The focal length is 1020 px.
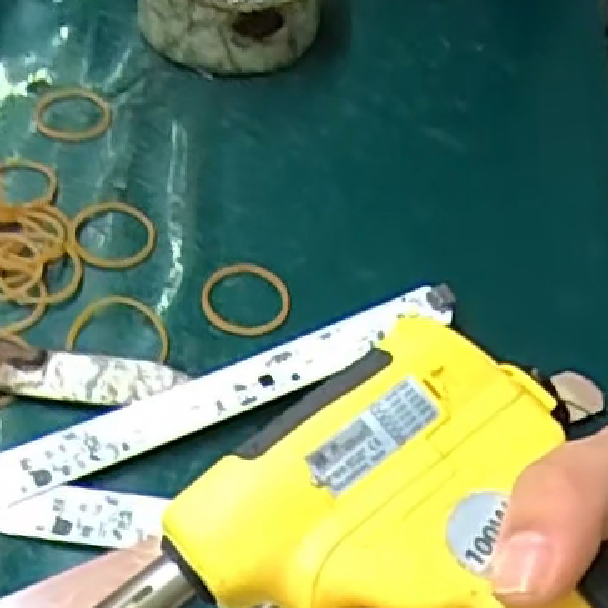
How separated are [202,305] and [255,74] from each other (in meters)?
0.137

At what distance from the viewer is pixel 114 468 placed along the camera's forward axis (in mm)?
304

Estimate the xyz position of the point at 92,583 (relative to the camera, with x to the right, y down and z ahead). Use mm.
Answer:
(-58, 76, 273)

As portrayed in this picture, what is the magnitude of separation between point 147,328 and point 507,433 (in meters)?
0.151

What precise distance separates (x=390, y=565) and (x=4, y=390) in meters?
0.154

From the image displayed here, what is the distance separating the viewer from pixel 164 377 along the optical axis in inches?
12.72

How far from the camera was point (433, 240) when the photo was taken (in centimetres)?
38.5

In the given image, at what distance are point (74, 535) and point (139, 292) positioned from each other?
0.097 m

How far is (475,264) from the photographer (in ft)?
1.235

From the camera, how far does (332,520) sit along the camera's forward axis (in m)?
0.223

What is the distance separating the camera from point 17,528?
28.9cm

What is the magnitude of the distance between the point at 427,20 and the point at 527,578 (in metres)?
0.346

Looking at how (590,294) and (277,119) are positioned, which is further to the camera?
(277,119)

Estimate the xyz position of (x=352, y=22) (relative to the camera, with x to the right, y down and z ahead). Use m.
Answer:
(0.023, -0.132, 0.481)

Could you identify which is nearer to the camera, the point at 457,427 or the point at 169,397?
the point at 457,427

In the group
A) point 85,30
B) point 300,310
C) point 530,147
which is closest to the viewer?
point 300,310

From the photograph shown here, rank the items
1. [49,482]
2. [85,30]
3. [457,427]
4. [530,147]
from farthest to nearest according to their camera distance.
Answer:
[85,30], [530,147], [49,482], [457,427]

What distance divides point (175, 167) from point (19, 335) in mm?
99

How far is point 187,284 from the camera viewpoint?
1.187 ft

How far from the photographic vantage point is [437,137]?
0.419 m

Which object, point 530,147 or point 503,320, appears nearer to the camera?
point 503,320

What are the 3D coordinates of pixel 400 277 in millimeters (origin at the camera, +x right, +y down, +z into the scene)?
(35, -10, 369)

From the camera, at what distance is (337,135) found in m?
0.417
